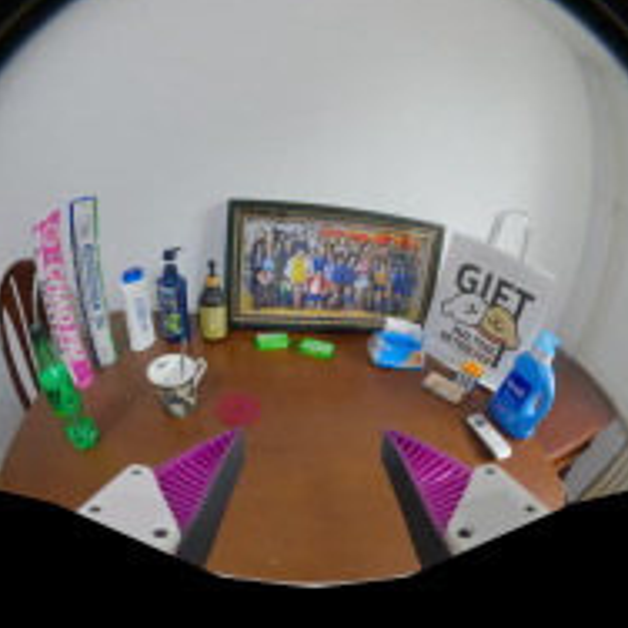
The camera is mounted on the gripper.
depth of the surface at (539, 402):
48.1 centimetres
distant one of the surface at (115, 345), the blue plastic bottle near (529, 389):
the surface at (115, 345)
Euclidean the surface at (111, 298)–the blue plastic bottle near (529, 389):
119.2 centimetres
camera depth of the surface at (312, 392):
61.7 centimetres
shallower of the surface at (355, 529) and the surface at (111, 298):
the surface at (355, 529)
